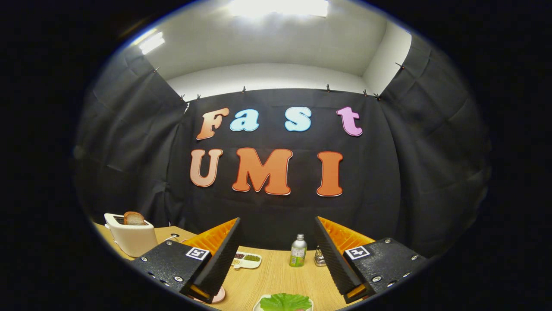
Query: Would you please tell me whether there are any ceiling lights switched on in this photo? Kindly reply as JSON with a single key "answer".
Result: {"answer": "yes"}
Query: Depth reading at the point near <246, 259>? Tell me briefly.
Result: Somewhere near 46.4 cm.
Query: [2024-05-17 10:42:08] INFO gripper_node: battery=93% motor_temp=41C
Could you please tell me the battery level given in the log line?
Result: The battery level in the log line is 93%.
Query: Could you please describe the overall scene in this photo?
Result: A wooden table with several items on it, including a bottle, a white container and something leafy and green, stands before black curtains. Large colourful letters spelling "Fast UMI" hang on the curtain at the back, and bright ceiling lights shine above. Two gripper fingers with orange inner surfaces reach in from the lower part of the view.
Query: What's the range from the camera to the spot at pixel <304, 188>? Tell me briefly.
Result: About 82.1 cm.
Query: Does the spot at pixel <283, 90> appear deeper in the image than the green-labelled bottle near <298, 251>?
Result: yes
